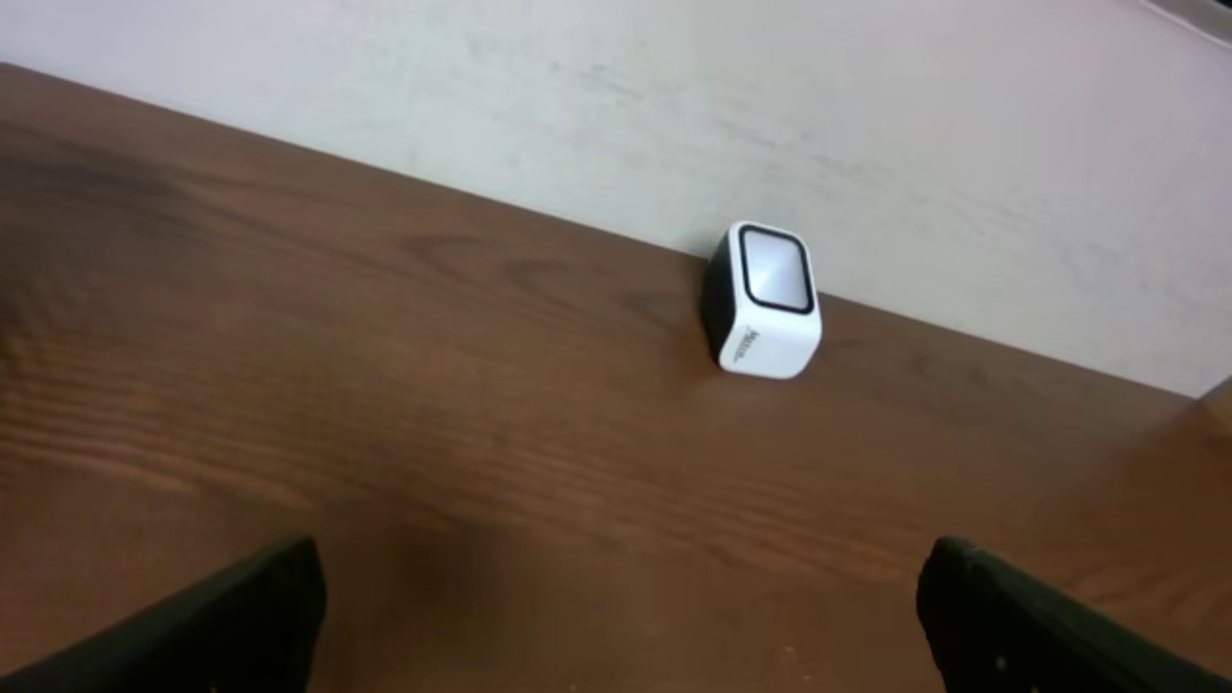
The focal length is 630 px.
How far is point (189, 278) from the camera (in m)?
0.426
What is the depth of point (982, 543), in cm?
52.0
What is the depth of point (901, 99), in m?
0.561
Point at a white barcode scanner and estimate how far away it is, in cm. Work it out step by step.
Pixel: (759, 297)
Endpoints: (761, 224), (761, 376)
Size in the image = 376 - 224 = 152 px
Real size ≈ 13.8 cm
Depth = focal length * real size / size in the image = 630 * 13.8 / 152 = 57.2 cm
